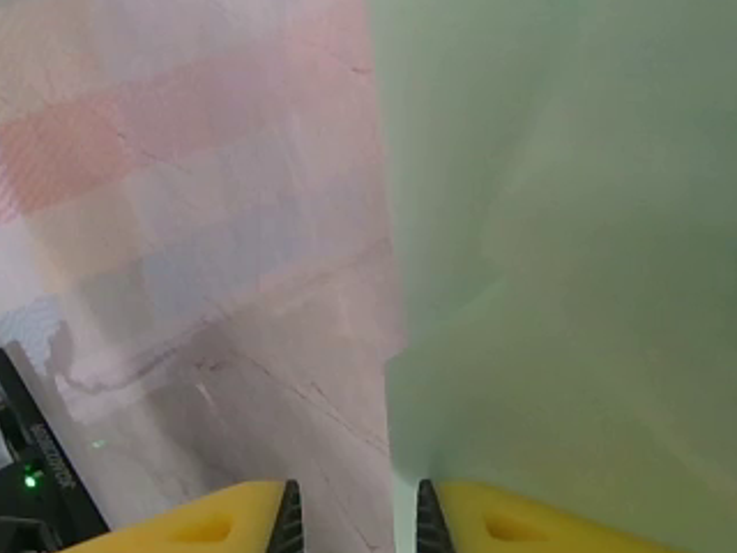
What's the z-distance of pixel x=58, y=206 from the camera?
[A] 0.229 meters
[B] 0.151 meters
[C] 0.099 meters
[A] 0.229 meters
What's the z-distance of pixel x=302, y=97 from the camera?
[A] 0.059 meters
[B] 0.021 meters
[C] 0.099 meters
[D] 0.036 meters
[C] 0.099 meters
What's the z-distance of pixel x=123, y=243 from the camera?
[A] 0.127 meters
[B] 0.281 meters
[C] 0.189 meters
[C] 0.189 meters
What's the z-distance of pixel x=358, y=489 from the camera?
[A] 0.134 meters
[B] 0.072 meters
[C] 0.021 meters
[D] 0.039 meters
[A] 0.134 meters
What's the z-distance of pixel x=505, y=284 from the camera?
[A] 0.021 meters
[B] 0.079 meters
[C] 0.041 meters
[B] 0.079 meters
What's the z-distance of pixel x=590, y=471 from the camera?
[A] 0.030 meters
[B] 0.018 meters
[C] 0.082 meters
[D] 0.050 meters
[C] 0.082 meters
